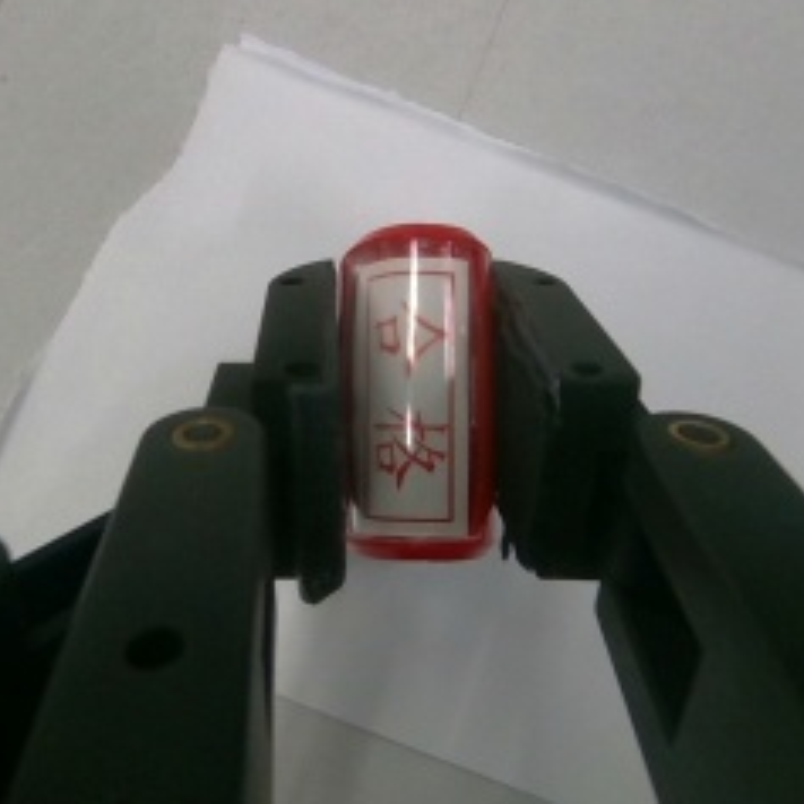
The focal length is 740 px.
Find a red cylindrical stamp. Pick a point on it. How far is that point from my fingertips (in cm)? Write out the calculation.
Where the fingertips would meet: pixel (392, 365), depth ≈ 10.8 cm
Red cylindrical stamp: pixel (415, 340), depth ≈ 9.8 cm
Ahead = object depth - fingertip depth = 9.8 - 10.8 = -1.0 cm
Right of the fingertips ≈ 0.3 cm
Down from the fingertips ≈ -0.3 cm
Straight-line distance = √(ahead² + right² + down²) = √((-1.0)² + 0.3² + (-0.3)²) = 1.1 cm
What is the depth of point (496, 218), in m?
0.138
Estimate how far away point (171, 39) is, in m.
0.141
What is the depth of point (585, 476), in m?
0.085
